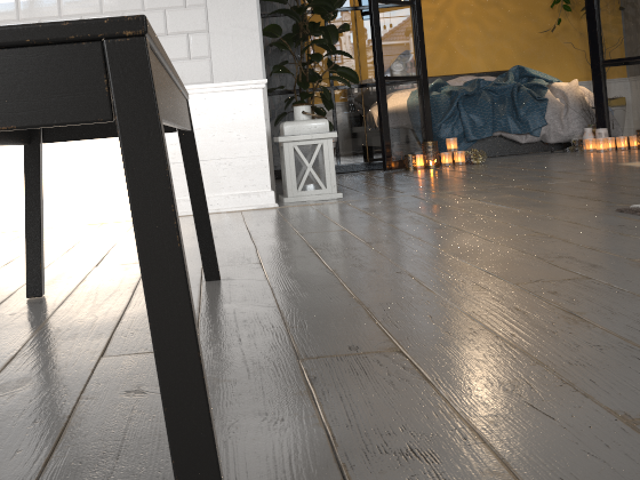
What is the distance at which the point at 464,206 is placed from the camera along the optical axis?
3.95m

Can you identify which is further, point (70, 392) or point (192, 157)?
point (192, 157)

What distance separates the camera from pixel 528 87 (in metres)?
8.39

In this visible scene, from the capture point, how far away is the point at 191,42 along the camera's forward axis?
4562mm

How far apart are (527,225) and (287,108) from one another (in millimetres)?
4527

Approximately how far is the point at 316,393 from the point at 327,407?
70mm

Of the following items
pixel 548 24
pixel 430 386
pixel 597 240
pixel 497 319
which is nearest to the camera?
pixel 430 386

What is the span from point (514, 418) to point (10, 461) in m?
0.57

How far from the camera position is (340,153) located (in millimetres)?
7510

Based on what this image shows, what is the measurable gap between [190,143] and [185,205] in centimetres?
230

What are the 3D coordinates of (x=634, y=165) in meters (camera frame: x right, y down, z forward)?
(1.71, -0.42, 5.62)

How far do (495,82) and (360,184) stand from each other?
2.99m

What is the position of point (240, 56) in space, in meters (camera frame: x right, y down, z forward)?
(-0.37, -0.84, 4.59)

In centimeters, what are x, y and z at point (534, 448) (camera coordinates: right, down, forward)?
(22, 21, 108)

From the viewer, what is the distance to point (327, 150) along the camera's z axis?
16.1ft

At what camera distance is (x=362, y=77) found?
7.47 m

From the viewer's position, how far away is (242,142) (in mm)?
4656

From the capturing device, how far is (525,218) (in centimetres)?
330

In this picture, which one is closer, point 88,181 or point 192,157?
point 192,157

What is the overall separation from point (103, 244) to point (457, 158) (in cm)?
405

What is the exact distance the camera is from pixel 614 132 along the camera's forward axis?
7.63 meters

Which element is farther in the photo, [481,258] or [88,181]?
[88,181]

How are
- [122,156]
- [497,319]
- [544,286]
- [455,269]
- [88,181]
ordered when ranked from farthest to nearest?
[88,181], [455,269], [544,286], [497,319], [122,156]
